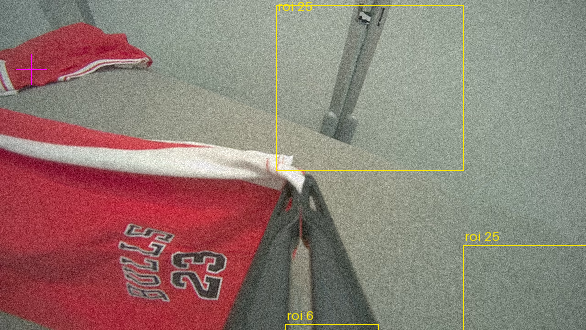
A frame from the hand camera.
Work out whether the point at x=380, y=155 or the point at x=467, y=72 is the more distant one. Of the two, the point at x=380, y=155 and the point at x=467, y=72, the farther is the point at x=380, y=155.
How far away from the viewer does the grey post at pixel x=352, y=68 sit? The range from the camera to the grey post at pixel x=352, y=68 is 54.8 centimeters.
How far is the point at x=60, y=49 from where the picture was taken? The camera is separated from the point at x=60, y=49 by 37.9 centimeters.
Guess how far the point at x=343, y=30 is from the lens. The range from the camera to the point at x=343, y=30 is 50.0 centimeters.
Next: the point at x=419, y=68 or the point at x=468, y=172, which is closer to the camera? In the comparison between the point at x=419, y=68 and the point at x=468, y=172, the closer to the camera is the point at x=419, y=68.
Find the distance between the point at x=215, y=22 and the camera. The distance between the lens and the point at x=215, y=22 is 61.3 centimeters.
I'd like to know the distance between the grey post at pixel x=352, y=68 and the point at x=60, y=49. The real-world distance between the grey post at pixel x=352, y=68 and the point at x=60, y=49 is approximately 59.1 centimeters.
